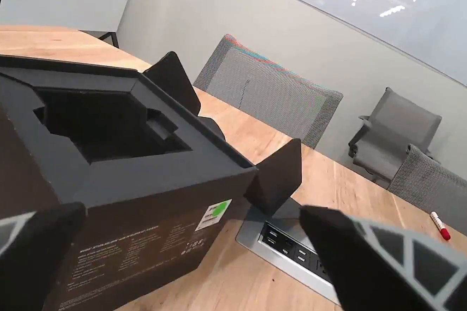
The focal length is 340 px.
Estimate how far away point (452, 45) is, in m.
2.199
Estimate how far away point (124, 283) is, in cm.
29.1
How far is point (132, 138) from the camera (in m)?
0.411
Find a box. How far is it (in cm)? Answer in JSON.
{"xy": [164, 227], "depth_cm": 28.1}
